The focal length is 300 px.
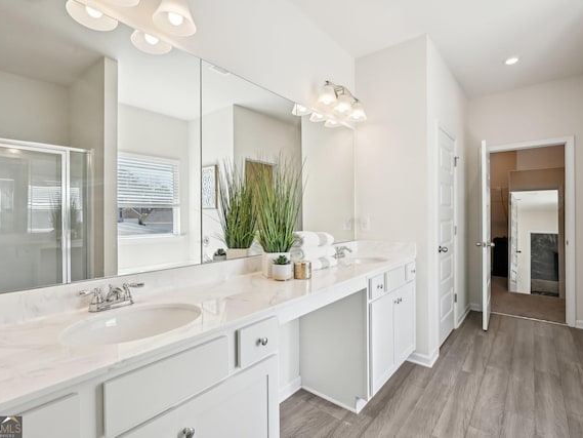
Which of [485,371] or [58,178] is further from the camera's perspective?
[485,371]

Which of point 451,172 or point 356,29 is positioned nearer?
point 356,29

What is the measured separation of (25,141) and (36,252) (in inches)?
15.3

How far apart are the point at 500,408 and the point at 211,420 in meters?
1.94

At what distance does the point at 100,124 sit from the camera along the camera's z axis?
1.21 meters

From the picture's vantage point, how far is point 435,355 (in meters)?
2.60

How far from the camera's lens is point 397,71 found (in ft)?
8.72

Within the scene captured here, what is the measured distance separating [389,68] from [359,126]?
1.81 ft

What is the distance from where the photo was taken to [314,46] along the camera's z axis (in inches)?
93.4

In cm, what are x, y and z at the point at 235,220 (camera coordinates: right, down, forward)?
(-34, 1, 179)

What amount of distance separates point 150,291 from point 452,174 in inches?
122

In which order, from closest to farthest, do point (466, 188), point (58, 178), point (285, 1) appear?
point (58, 178) → point (285, 1) → point (466, 188)

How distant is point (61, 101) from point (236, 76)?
94 centimetres

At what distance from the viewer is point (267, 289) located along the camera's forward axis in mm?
1460

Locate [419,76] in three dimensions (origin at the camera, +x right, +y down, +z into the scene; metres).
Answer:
(1.07, -1.19, 2.54)

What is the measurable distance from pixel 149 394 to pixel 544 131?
4517 millimetres

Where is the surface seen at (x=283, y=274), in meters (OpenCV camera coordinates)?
(-0.05, 0.31, 1.66)

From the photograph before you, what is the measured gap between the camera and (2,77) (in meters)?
0.98

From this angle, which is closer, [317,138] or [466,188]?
[317,138]

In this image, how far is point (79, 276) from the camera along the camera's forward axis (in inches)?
45.2

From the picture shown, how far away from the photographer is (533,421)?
181 cm

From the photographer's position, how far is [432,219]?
8.53ft

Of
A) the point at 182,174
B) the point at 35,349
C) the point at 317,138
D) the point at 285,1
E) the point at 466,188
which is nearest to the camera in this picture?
the point at 35,349
